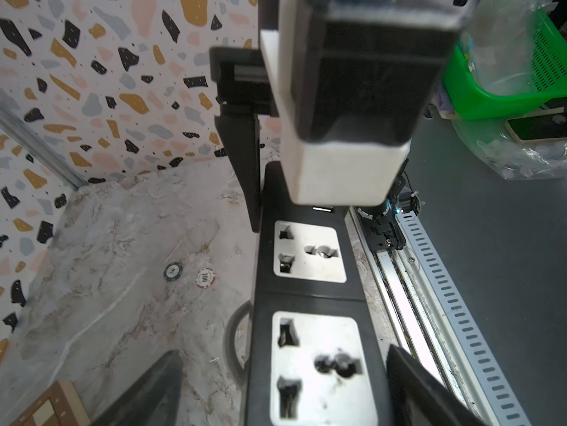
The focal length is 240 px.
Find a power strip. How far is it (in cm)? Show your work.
Location: (322, 396)
Edge pixels: (271, 369), (367, 371)
Span in the image = √((367 − 271)² + (371 − 369)²) = 96 px
Real span ≈ 3.1 cm
Distance from the camera = focal length × real span ÷ span in the image = 240 × 3.1 ÷ 96 = 7.8 cm
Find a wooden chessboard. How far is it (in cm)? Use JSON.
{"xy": [56, 412], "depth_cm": 37.8}
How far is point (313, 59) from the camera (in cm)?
5.0
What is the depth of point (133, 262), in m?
0.542
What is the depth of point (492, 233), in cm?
47.3
